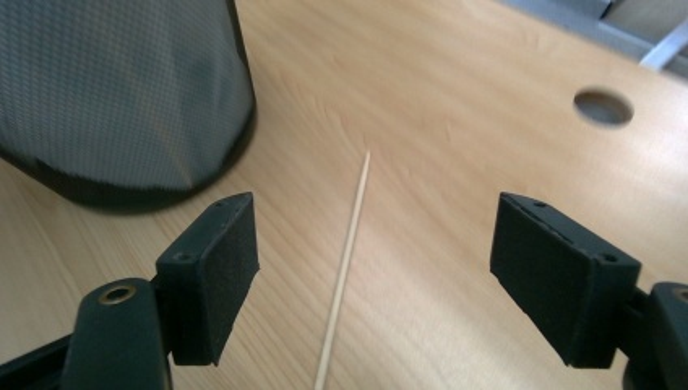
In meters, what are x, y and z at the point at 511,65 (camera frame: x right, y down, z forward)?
(0.171, -0.131, 0.356)

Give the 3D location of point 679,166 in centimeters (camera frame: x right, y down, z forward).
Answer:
(27.2, -2.3, 28.4)

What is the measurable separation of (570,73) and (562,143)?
0.317 feet

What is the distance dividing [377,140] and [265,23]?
22.3 cm

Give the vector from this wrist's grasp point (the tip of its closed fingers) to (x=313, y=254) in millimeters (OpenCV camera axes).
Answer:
(-30, 36, 143)

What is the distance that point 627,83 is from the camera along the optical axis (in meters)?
0.337

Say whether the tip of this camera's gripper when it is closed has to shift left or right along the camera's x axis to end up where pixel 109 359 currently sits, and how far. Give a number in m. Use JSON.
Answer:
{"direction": "left", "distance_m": 0.042}

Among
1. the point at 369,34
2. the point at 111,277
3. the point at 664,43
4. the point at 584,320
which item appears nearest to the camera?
the point at 584,320

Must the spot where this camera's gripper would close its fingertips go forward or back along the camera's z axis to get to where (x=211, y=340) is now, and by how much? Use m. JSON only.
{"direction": "back", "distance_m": 0.041}

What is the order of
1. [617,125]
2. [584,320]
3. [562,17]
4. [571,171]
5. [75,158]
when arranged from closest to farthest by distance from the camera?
[584,320]
[75,158]
[571,171]
[617,125]
[562,17]

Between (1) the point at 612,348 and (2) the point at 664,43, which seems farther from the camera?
(2) the point at 664,43

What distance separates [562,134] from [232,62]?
283 millimetres

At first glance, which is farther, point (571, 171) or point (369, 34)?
point (369, 34)

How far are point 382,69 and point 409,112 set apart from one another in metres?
0.067

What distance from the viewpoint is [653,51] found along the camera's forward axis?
1.223 metres

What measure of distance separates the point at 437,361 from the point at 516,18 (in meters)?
0.381

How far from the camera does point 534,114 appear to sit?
0.320 meters

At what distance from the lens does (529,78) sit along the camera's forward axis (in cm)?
34.6

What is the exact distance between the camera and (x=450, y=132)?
0.312 metres

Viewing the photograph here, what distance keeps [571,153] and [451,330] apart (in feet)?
0.612

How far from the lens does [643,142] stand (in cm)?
29.8

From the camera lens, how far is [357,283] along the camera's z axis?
24.3 centimetres

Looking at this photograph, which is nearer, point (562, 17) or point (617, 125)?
point (617, 125)

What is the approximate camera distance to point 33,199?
0.290m

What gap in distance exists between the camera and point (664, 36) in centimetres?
129.9

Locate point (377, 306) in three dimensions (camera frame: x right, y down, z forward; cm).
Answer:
(2.2, 7.4, 23.4)

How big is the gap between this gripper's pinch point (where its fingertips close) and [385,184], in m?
0.175
